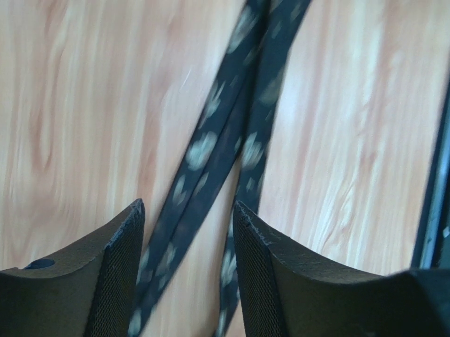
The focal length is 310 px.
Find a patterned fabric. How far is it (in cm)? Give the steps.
Location: (232, 131)
Opposite edges: (185, 154), (261, 185)
Span in the image = √((261 − 185)² + (185 − 154)²) = 82 px
Physical span ≈ 7.6 cm
Depth = focal length × physical span / span in the image = 310 × 7.6 / 82 = 28.7 cm
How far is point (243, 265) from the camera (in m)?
0.119
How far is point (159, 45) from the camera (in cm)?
26.7
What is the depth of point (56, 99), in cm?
26.6
